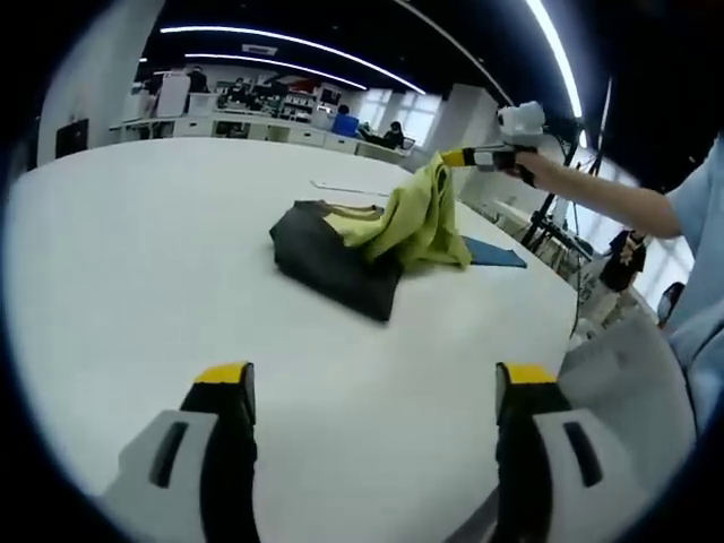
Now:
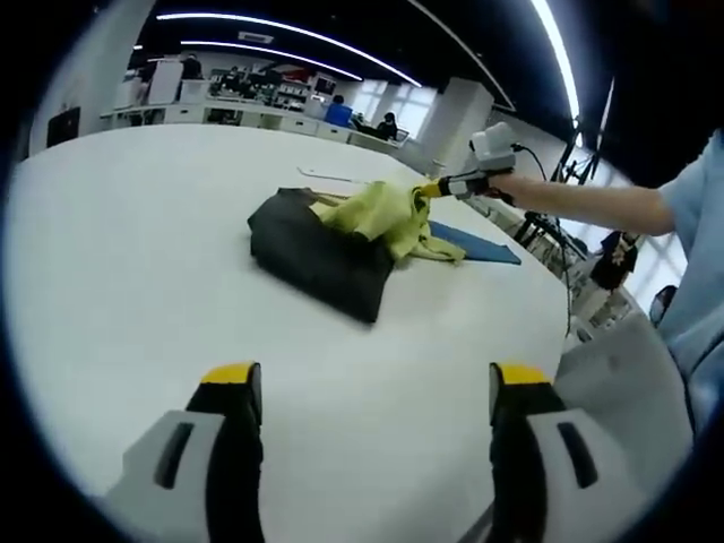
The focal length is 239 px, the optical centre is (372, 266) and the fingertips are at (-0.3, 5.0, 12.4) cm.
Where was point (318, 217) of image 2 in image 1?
[332, 228]
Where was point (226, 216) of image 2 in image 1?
[247, 228]
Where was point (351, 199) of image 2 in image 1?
[364, 209]
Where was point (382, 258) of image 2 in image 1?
[392, 264]
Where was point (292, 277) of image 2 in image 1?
[315, 283]
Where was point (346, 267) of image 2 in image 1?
[360, 273]
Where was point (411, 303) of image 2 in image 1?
[421, 307]
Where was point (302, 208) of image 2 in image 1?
[317, 220]
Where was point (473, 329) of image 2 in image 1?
[479, 331]
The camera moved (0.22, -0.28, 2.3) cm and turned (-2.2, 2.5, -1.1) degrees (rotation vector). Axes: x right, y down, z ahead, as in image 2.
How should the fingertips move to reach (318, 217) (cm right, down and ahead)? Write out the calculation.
Same point in image 1: (332, 228)
Lens distortion: small
Without the rotation = (332, 228) rotated by (2.2, -2.5, 1.1) degrees = (322, 217)
Parallax in x = 322 − 318 = 4 px, too small to triangulate
Depth ≈ 24.8 cm
Right of the camera ≈ -5.8 cm
Down from the camera ≈ -5.2 cm
From the fingertips = (right, down, depth) − fingertips = (-5.8, -5.2, 24.8) − (-0.3, 5.0, 12.4) = (-5.5, -10.2, 12.4) cm
Would closing now pinch that exact spot? no
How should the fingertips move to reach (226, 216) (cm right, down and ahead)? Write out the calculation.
Same point in image 1: (247, 228)
Lens distortion: too large to triangulate
Depth ≈ 26.0 cm
Right of the camera ≈ -18.6 cm
Down from the camera ≈ -6.4 cm
From the fingertips = (right, down, depth) − fingertips = (-18.6, -6.4, 26.0) − (-0.3, 5.0, 12.4) = (-18.3, -11.4, 13.6) cm
Would closing now pinch that exact spot? no
